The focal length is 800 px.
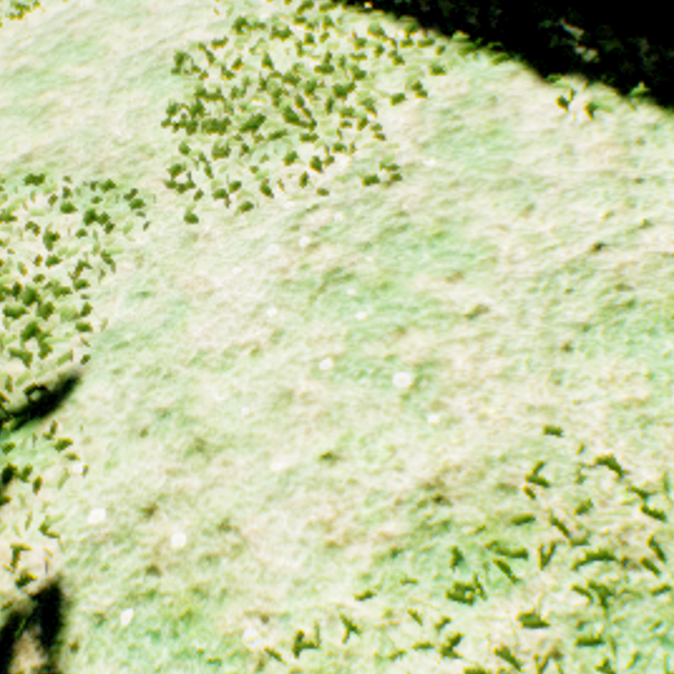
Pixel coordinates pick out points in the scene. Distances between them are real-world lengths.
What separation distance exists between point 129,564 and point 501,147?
127 inches

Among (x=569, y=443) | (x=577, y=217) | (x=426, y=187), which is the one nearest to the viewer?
(x=569, y=443)

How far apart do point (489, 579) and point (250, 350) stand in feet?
5.33

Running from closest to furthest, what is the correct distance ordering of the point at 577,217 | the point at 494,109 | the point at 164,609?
1. the point at 164,609
2. the point at 577,217
3. the point at 494,109

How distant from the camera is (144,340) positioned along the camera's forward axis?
14.9 ft

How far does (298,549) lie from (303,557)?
4 centimetres

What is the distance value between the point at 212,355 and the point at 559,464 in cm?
176

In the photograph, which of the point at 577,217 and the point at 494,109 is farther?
the point at 494,109

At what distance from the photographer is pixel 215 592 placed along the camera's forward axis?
3630mm

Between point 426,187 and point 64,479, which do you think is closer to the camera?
point 64,479

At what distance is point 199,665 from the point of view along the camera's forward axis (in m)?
3.46

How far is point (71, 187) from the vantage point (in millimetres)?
5509

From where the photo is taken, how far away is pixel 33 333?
15.3 feet

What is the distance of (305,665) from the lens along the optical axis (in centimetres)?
342

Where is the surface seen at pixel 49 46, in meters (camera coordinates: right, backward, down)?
(-2.64, -6.84, -2.69)

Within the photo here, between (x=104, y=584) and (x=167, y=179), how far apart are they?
2.79 metres

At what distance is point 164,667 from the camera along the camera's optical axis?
3.46 metres

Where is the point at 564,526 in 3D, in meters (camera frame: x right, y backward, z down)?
(0.86, -3.60, 0.73)

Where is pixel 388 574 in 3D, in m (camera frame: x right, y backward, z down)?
(0.18, -3.60, 0.97)

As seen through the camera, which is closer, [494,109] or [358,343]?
[358,343]

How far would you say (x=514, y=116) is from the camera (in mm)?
5230

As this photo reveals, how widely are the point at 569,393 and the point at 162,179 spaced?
2928 mm

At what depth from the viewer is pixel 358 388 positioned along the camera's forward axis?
417 cm
